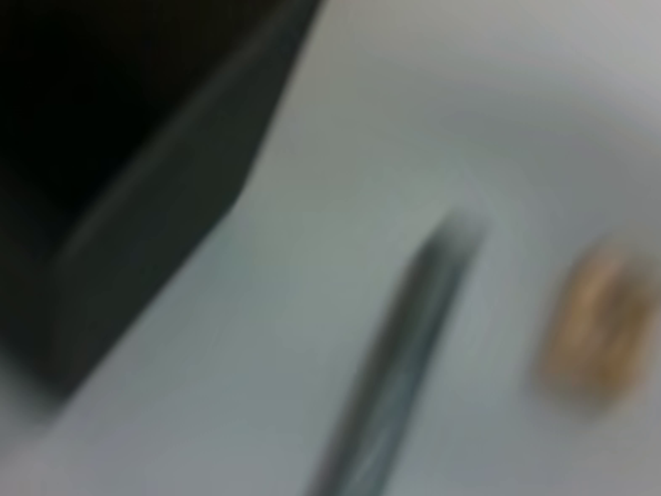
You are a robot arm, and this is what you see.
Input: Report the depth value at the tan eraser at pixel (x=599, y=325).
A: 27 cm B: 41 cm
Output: A
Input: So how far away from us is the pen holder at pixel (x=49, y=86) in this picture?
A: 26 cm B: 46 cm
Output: A
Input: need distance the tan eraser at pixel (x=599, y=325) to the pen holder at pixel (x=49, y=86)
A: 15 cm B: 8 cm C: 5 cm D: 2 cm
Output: A
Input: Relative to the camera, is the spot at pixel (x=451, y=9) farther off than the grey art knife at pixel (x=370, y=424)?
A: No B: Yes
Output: B
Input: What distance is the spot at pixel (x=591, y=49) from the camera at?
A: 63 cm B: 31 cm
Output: B
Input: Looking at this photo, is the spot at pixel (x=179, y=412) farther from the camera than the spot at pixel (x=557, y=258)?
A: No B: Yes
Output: A
